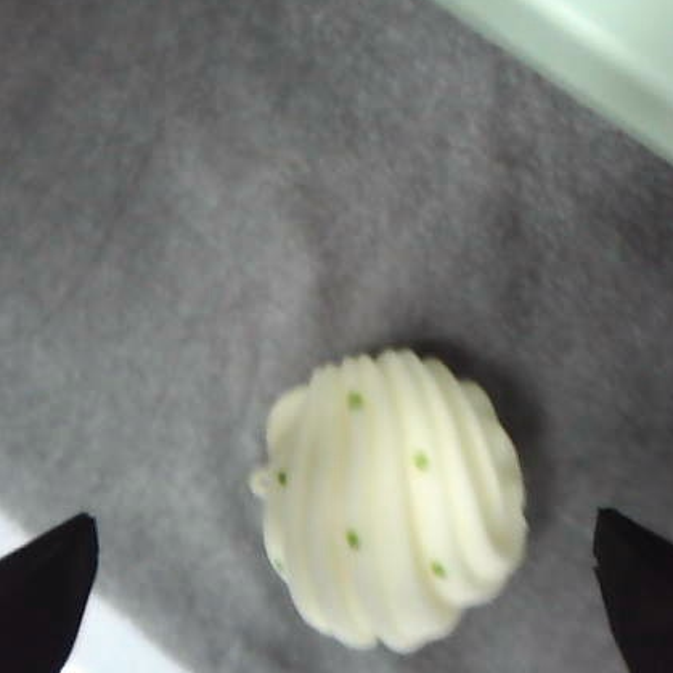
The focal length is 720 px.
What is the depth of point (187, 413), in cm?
16.8
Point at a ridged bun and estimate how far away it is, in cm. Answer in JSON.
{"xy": [397, 497], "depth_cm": 13.5}
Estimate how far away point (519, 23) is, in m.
0.109
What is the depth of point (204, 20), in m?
0.164
